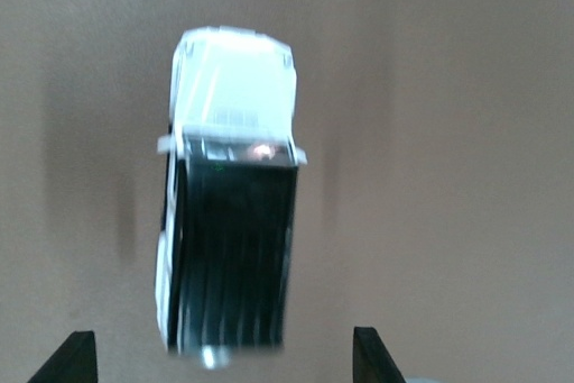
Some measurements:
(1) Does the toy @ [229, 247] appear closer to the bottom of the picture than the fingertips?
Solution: no
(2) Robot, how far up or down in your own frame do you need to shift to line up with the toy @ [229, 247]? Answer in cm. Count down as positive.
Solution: -4.1
